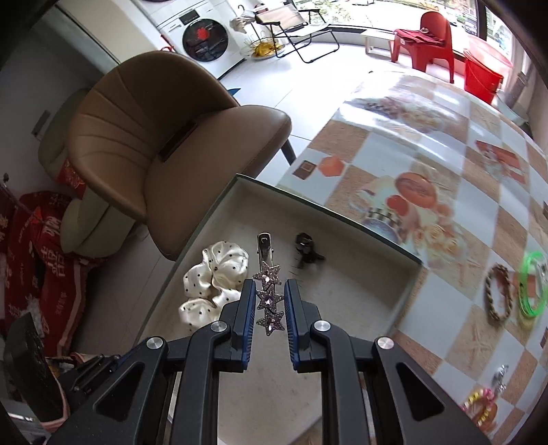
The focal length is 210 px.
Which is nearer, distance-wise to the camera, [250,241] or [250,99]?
[250,241]

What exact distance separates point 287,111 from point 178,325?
50.45 inches

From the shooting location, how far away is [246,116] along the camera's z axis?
1.734ft

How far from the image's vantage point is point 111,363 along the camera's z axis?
0.14 m

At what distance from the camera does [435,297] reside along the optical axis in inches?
5.75

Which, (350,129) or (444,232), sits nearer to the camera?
(444,232)

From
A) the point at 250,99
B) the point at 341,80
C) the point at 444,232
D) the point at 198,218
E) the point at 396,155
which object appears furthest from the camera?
the point at 250,99

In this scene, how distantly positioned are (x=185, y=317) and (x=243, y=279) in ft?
0.23

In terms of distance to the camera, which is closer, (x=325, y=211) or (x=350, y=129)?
(x=325, y=211)

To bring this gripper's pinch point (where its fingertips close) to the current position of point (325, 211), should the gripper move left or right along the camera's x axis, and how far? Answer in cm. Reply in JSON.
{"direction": "right", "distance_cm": 5.0}

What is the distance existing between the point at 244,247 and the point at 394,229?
16.2 cm

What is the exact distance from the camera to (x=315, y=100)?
108.7cm

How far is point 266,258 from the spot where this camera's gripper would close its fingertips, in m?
0.02

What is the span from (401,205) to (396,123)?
0.13 meters

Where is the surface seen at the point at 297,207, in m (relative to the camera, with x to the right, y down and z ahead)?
(0.028, -0.026, 0.207)

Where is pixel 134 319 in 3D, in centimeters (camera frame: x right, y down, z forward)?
(-82.1, 52.4, 102.0)

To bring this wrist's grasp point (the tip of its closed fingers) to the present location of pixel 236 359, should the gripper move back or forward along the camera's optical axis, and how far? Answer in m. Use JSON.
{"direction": "back", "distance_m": 0.067}

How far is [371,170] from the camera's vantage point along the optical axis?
214 mm

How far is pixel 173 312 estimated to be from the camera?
23.5 cm

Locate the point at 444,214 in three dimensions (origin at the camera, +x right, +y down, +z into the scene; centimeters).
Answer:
(18.7, -2.1, 16.6)

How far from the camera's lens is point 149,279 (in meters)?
1.06

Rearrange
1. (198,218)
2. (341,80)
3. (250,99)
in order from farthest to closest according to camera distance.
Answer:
(250,99), (341,80), (198,218)

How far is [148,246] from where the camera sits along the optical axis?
115.2 centimetres

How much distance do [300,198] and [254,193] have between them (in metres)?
0.07

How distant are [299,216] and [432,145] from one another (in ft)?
0.67

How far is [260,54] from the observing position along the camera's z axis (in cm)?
159.6

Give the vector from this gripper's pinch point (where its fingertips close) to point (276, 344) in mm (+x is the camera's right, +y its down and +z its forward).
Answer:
(6, 70, 54)
